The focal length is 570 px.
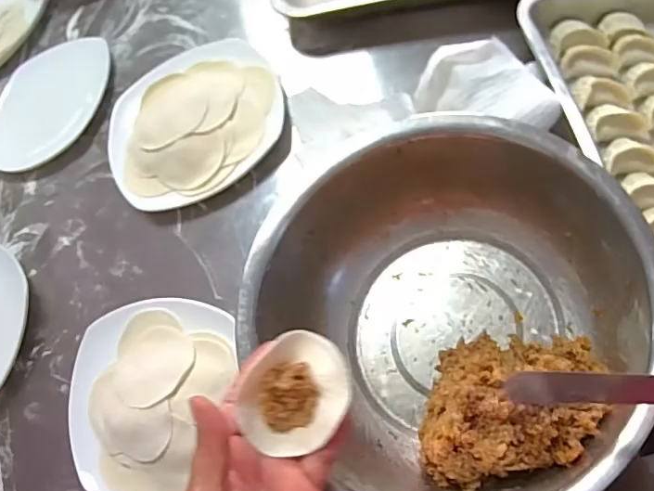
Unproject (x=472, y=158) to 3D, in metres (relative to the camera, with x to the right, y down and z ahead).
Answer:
(0.107, -0.066, 0.411)

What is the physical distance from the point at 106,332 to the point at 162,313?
0.057m

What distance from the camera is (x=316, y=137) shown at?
1.635 ft

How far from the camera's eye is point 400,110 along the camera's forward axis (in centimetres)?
48.9

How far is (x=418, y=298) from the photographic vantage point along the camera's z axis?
43.7 centimetres

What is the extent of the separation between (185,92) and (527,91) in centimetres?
31.0

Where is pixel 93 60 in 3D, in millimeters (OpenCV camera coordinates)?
(-264, -216, 583)

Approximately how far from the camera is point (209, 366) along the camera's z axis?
1.416 feet

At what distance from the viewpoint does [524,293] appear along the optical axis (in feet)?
1.377

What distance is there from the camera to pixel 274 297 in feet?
1.284

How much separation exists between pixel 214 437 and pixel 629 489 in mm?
411

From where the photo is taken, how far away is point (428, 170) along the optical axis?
16.51 inches

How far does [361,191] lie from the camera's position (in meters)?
0.421

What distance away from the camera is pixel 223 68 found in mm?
544

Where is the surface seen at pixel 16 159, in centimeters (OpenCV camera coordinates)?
(-35.2, -10.9, 57.4)

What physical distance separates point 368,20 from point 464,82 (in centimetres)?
14.5
